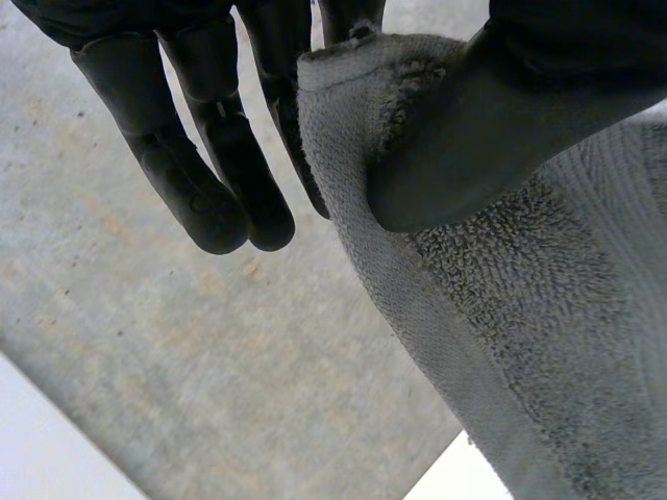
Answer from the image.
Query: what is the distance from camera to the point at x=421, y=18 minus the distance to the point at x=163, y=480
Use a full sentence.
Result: The extra depth of the point at x=421, y=18 over the point at x=163, y=480 is 11.9 centimetres.
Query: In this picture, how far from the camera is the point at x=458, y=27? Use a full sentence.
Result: The camera depth at the point at x=458, y=27 is 69.7 centimetres.
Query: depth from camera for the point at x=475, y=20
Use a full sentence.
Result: The camera sees the point at x=475, y=20 at a depth of 70.3 centimetres.
